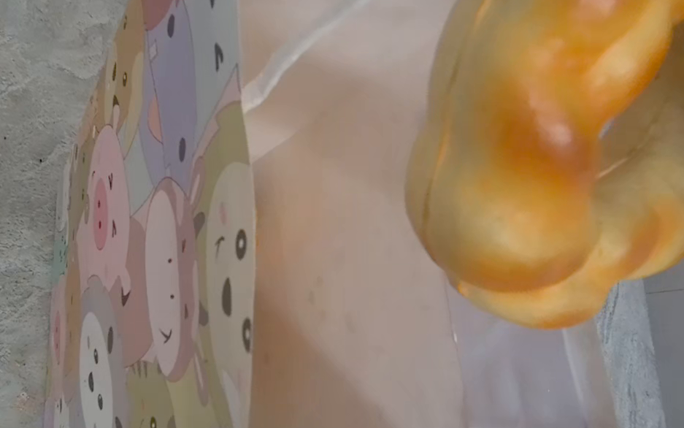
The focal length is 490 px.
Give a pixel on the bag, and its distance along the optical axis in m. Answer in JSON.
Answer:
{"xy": [158, 204], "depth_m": 0.128}

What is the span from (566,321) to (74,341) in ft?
0.635

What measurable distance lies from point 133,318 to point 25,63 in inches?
10.52

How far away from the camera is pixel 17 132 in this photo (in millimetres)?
296

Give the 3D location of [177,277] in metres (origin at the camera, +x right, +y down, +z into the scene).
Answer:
(-0.041, 0.015, 0.115)

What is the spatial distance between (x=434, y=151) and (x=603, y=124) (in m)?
0.026

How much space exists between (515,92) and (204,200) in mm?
62

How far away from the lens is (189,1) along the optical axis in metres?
0.118

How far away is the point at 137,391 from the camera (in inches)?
5.30

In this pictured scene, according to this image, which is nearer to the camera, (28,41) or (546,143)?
(546,143)

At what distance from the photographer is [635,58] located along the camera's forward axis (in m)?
0.087

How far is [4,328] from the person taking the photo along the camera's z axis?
26.8 centimetres

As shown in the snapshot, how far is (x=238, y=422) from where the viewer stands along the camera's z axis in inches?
3.43

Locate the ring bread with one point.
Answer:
(614, 53)

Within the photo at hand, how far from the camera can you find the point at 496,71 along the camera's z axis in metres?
0.088

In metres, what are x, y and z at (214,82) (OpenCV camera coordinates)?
(-0.029, -0.027, 0.105)

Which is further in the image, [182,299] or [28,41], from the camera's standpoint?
[28,41]

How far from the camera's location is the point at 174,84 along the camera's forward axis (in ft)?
0.402

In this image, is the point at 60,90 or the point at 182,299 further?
the point at 60,90
